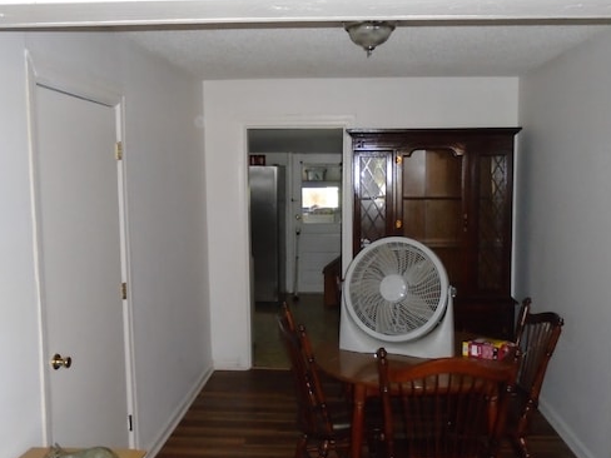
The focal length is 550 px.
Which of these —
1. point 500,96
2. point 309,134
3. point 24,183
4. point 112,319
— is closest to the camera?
point 24,183

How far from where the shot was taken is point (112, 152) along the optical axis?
2646 mm

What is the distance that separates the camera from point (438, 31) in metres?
2.80

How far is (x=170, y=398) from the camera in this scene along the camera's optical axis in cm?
339

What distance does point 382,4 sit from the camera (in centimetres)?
111

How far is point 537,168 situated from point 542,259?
0.61 meters

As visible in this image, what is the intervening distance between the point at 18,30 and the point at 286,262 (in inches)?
224

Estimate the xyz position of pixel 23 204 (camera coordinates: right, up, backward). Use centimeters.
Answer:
(-94, 8, -188)

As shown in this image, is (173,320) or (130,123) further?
(173,320)

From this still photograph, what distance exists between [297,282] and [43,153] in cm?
561

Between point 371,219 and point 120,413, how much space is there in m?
2.05

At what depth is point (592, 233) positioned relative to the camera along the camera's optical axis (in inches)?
109

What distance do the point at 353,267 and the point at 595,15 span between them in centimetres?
153

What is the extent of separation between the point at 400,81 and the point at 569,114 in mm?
1302

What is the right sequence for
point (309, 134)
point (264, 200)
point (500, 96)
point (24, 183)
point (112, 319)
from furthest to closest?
1. point (264, 200)
2. point (309, 134)
3. point (500, 96)
4. point (112, 319)
5. point (24, 183)

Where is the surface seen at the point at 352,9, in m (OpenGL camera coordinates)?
(0.10, 0.45, -1.15)

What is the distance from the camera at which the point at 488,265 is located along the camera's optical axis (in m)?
3.79

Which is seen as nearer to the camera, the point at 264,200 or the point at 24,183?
the point at 24,183

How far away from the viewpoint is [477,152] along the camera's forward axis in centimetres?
374

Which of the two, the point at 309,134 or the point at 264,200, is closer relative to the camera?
the point at 309,134

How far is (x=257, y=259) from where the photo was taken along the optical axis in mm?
6614

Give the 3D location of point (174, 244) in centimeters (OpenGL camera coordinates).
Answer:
(-82, -10, -351)

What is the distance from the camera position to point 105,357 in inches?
99.5
